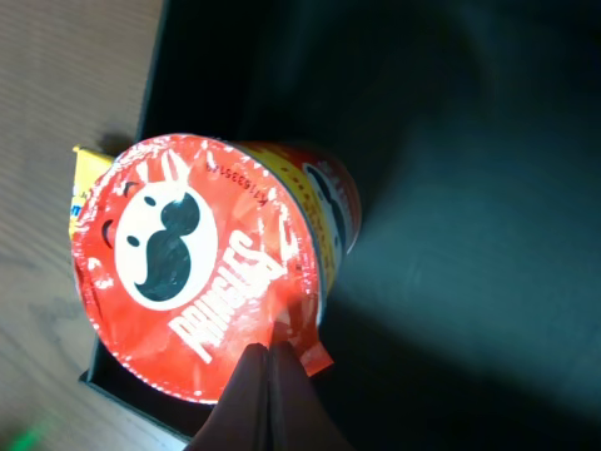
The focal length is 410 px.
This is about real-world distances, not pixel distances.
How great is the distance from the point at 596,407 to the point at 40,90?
0.316m

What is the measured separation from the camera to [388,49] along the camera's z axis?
0.172 m

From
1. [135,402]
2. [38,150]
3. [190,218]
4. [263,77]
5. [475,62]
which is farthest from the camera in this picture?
[38,150]

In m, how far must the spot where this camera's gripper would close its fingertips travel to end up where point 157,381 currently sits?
0.035

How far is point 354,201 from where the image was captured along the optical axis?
174 millimetres

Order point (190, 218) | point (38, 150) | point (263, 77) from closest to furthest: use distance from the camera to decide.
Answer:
point (190, 218)
point (263, 77)
point (38, 150)

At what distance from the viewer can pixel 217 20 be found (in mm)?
139

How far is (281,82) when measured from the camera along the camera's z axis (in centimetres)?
18.5

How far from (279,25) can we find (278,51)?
0.036ft

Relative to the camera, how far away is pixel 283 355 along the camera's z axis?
8.5 centimetres

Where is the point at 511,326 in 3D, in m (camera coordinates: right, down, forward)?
(0.090, 0.043, 0.182)

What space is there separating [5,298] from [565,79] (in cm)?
33.6

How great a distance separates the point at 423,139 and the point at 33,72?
21.7cm

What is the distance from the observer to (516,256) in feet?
0.579

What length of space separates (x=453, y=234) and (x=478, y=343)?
50mm

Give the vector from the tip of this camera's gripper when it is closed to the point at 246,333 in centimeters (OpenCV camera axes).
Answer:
(-0.5, -0.7, 0.6)

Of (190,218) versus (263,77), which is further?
(263,77)

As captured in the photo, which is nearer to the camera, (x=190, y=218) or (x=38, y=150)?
(x=190, y=218)

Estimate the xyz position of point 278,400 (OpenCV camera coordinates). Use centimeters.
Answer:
(-0.4, 2.9, 6.8)

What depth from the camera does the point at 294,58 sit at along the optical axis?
182mm

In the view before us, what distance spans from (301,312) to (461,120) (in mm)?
118

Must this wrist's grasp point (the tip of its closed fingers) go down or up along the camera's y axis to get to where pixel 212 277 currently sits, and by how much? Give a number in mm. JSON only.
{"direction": "up", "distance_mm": 21}

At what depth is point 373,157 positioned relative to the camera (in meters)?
0.182

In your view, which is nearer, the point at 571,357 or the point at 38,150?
the point at 571,357

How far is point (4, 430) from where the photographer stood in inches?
11.39

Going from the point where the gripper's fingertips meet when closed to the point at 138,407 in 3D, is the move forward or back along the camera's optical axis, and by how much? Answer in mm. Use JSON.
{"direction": "forward", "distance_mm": 49}

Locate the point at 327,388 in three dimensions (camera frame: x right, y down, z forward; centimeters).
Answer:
(1.3, 8.3, 20.7)
